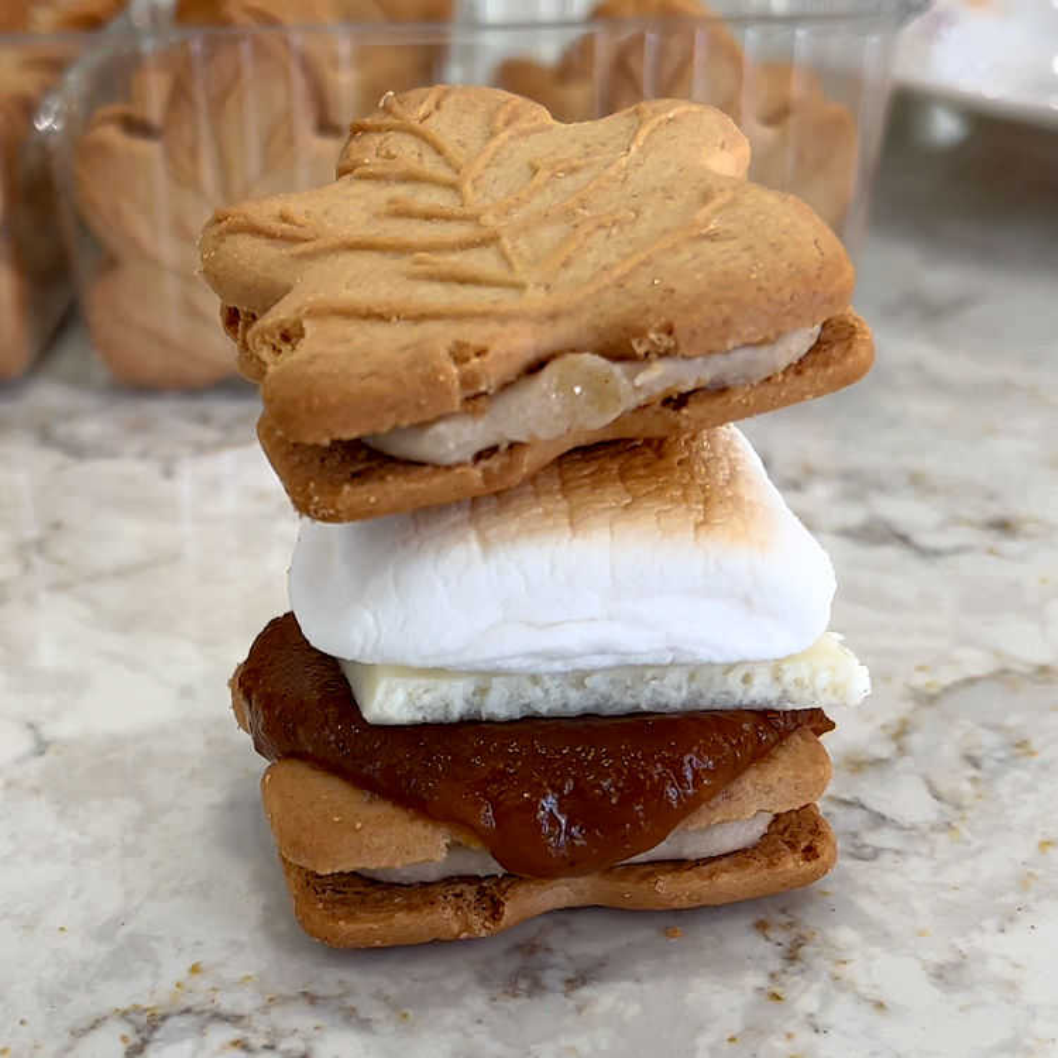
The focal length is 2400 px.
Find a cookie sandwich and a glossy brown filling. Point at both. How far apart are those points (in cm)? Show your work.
Cookie sandwich: pixel (540, 518), depth ≈ 22.8 cm
Glossy brown filling: pixel (512, 762), depth ≈ 23.2 cm
Gap in the image plane ≈ 2.4 cm
Depth gap = 23.2 - 22.8 = 0.4 cm
Distance = √(gap in the image plane² + depth gap²) = √(2.4² + 0.4²) = 2.4 cm
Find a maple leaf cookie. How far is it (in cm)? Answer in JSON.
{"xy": [518, 295], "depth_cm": 21.5}
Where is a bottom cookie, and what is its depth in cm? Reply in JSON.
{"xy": [531, 897], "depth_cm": 23.8}
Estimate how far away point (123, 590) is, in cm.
31.5
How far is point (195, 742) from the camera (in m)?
0.275
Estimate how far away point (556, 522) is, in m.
0.228
